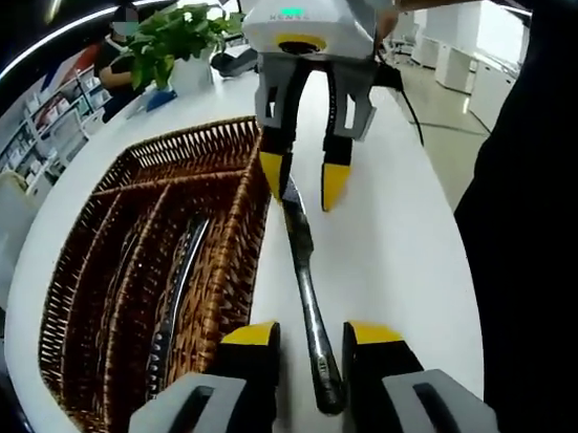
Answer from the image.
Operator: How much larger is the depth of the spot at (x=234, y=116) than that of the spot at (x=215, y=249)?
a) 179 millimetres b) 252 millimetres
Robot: a
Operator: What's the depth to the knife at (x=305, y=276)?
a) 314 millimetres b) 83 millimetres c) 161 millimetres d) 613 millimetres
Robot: c
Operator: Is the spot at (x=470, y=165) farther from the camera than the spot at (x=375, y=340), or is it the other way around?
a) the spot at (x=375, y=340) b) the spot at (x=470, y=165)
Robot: b
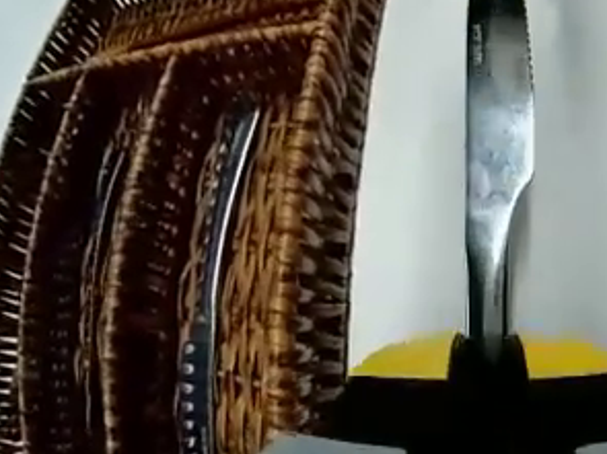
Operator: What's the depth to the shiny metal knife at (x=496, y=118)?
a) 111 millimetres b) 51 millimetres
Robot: a
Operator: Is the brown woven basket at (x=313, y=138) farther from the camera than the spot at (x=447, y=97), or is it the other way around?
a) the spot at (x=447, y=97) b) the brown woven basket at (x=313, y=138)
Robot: a
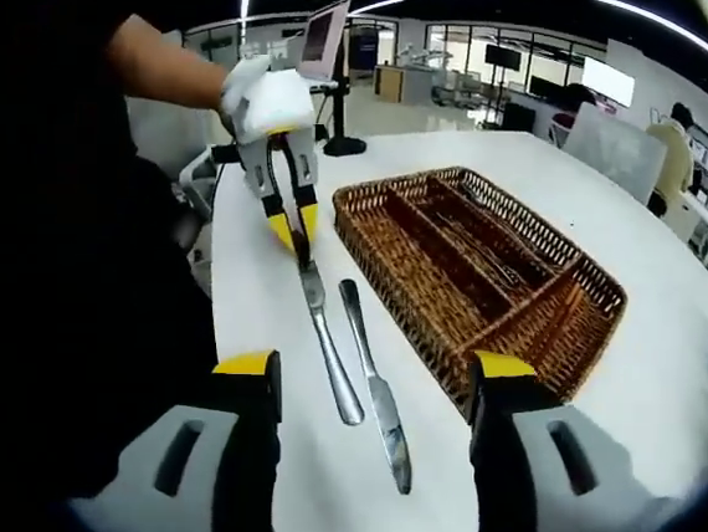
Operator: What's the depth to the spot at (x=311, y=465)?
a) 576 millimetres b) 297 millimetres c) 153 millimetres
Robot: c
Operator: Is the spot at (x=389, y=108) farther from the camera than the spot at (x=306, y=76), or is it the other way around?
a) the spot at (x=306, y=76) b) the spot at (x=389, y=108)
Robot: b
